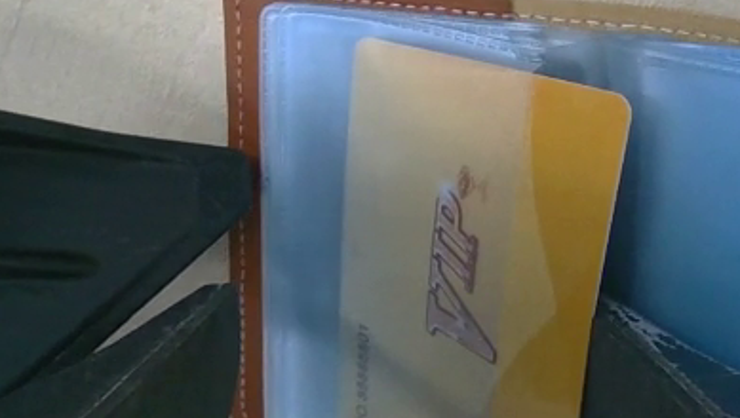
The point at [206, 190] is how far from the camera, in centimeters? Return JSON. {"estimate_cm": 15.4}
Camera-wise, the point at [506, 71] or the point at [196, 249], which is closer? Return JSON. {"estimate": "point at [506, 71]"}
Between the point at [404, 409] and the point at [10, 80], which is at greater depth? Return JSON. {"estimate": "point at [10, 80]"}
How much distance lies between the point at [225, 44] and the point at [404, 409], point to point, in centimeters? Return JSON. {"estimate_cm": 8.3}
